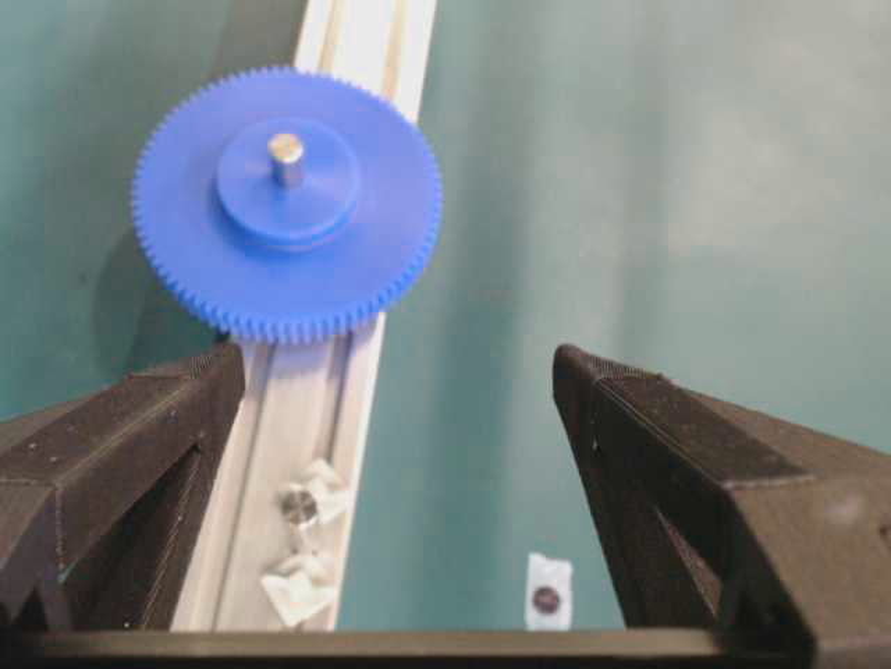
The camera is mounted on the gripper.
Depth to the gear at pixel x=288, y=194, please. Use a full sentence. The camera's distance to the gear at pixel x=288, y=194 comes out to 338 millimeters.
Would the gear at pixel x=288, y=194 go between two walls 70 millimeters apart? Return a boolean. false
